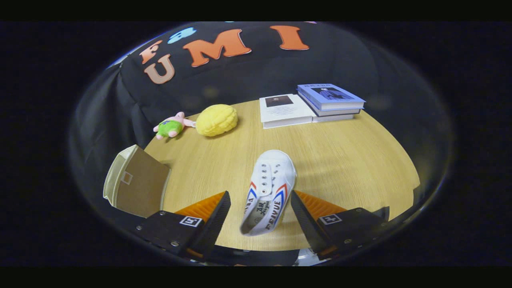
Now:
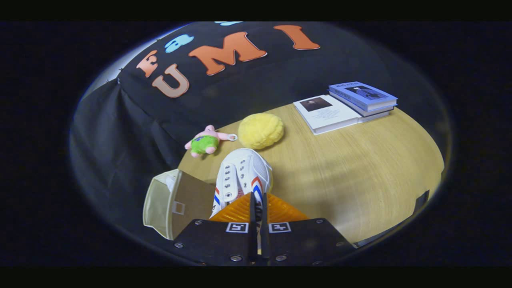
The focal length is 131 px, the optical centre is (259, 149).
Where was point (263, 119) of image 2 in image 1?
[219, 109]
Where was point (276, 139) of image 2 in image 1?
[226, 129]
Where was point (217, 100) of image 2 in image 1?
[192, 89]
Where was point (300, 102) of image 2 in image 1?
[265, 98]
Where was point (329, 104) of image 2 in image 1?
[291, 102]
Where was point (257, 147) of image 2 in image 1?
[207, 134]
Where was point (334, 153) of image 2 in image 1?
[274, 146]
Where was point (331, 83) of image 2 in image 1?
[302, 82]
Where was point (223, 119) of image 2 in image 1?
[195, 107]
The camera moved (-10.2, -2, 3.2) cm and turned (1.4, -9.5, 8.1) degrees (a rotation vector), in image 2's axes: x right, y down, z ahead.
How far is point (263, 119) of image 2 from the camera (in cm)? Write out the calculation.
Same point in image 1: (219, 109)
Lens distortion: too large to triangulate
Depth by eye ≈ 40.4 cm
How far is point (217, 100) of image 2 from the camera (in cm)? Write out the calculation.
Same point in image 1: (192, 89)
Lens distortion: too large to triangulate
Depth by eye ≈ 65.8 cm
